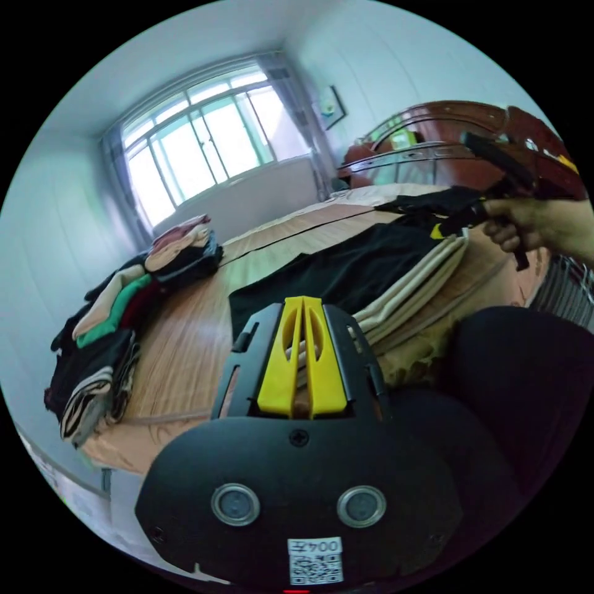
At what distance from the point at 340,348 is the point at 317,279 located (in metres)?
0.30

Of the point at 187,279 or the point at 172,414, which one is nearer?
the point at 172,414

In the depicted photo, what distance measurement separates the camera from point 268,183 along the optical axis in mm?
2172

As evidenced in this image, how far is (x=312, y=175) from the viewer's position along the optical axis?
2.21 m

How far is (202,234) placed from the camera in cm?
77.1

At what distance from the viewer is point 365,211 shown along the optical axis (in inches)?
34.25

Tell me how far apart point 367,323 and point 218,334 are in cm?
31.4

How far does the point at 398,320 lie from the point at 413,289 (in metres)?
0.06

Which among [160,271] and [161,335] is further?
[160,271]

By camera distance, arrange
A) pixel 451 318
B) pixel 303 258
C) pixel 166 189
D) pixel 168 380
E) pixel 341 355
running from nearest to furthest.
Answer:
pixel 341 355 < pixel 451 318 < pixel 168 380 < pixel 303 258 < pixel 166 189

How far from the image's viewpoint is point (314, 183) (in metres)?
2.28

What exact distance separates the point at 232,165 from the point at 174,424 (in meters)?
2.98

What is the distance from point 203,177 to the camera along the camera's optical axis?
6.430ft

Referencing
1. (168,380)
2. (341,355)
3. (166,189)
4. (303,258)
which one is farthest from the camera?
(166,189)

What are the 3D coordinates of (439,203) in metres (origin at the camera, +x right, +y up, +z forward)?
(0.660, 0.469, 0.583)

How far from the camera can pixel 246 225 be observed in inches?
92.90

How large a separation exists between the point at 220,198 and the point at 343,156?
6.014ft

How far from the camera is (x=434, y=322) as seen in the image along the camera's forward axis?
0.686ft

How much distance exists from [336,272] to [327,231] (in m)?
0.46

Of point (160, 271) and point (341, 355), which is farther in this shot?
point (160, 271)

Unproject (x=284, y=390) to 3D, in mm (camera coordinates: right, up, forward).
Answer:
(-6, -35, 66)

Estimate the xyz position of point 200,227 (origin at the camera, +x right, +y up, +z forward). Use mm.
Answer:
(-547, 417, 816)

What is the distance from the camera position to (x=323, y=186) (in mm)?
2224
